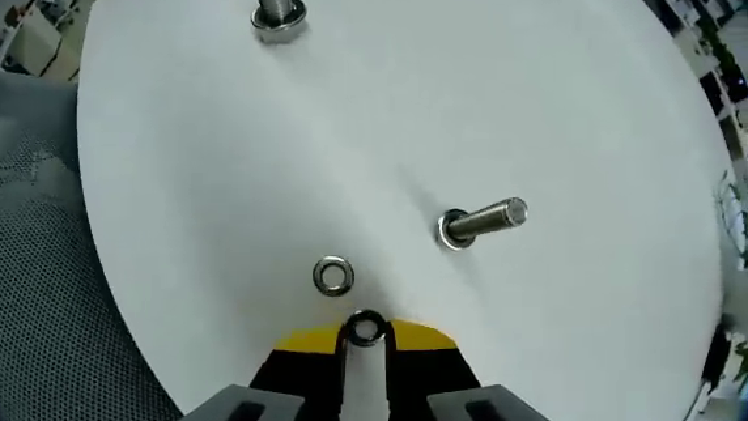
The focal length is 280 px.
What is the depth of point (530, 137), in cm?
14.4
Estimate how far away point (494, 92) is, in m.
0.150
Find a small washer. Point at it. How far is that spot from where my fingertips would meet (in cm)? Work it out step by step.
Where the fingertips would meet: pixel (377, 314), depth ~ 12.8 cm
Small washer: pixel (328, 262), depth ~ 12.7 cm
Forward = object depth - fingertip depth = 12.7 - 12.8 = -0.1 cm
Right of the fingertips ~ -2.3 cm
Down from the fingertips ~ -2.7 cm
Straight-line distance = sqrt(forward**2 + right**2 + down**2) = sqrt((-0.1)**2 + (-2.3)**2 + (-2.7)**2) = 3.5 cm
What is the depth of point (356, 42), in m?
0.156
